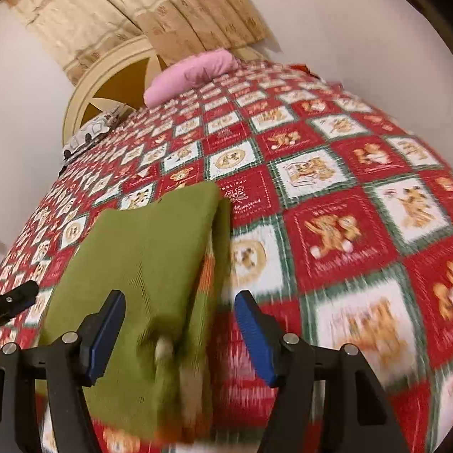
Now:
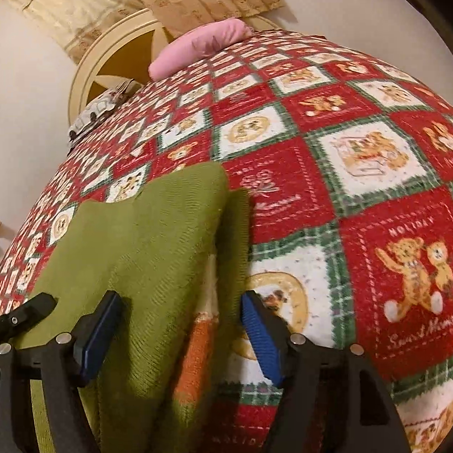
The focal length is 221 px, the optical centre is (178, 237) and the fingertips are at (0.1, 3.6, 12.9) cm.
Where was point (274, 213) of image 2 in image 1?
[245, 211]
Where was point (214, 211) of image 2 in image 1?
[211, 215]
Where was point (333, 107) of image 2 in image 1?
[290, 141]
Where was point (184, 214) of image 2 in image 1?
[191, 218]
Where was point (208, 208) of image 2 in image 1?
[208, 214]
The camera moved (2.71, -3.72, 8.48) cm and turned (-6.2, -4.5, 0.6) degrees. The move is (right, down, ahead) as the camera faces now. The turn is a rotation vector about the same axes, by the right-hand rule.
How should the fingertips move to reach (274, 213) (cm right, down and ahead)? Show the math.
Match in image 1: (245, 211)
Lens distortion: small
With the camera's turn undone = (245, 211) rotated by (6.2, 4.5, -0.6) degrees = (266, 184)
Parallax in y = 184 − 213 = -29 px
Pixels from centre = 184 − 237 = -53 px
Depth = (focal length × move down − pixels from centre × move ahead) ÷ parallax = (221 × (-3.72) − (-53) × 8.48) ÷ (-29) = (-822.12 − (-449.44)) ÷ (-29) = -372.68 ÷ (-29) = 12.9 cm
Right of the camera ≈ 6.0 cm
Down from the camera ≈ -1.5 cm
From the fingertips = (right, down, depth) − fingertips = (6.0, -1.5, 12.9) − (0.1, 3.6, 12.9) = (5.9, -5.1, 0.0) cm
Would the fingertips close on that exact spot? no
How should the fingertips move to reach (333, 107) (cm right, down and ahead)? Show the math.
Match in image 1: (290, 141)
Lens distortion: too large to triangulate
Depth by eye ≈ 14.1 cm
Right of the camera ≈ 14.4 cm
Down from the camera ≈ -12.2 cm
From the fingertips = (right, down, depth) − fingertips = (14.4, -12.2, 14.1) − (0.1, 3.6, 12.9) = (14.3, -15.8, 1.2) cm
Would the fingertips close on that exact spot? no
